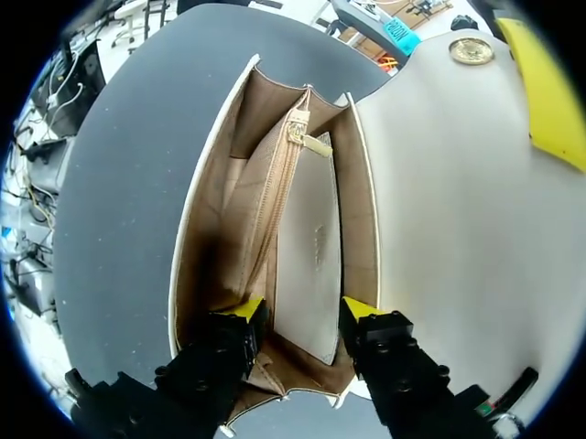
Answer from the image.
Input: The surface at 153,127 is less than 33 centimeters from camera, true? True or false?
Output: true
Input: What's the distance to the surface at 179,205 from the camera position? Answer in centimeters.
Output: 15.2
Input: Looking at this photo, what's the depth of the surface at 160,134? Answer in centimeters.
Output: 14.4
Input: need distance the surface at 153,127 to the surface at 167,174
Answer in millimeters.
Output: 63
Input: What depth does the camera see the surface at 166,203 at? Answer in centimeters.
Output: 14.6
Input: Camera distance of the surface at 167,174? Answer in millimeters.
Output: 147
